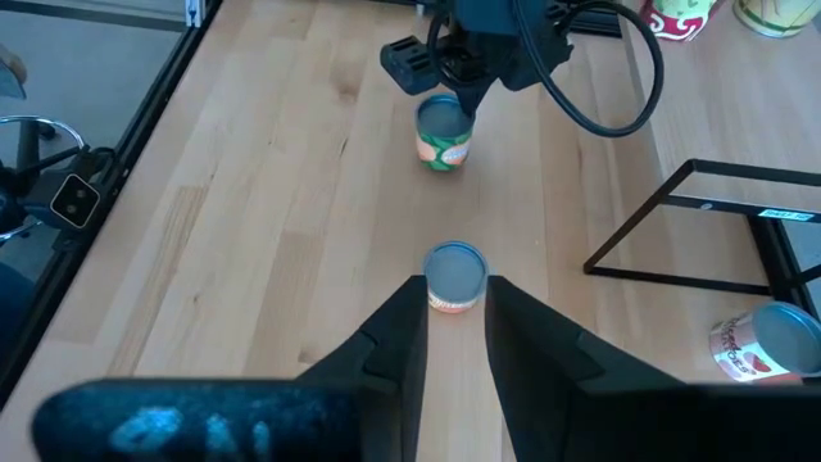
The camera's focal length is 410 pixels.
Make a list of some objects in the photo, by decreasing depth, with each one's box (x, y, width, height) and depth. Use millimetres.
black metal frame: [584, 159, 237, 158]; 419 mm
black metal frame: [0, 0, 222, 409]; 414 mm

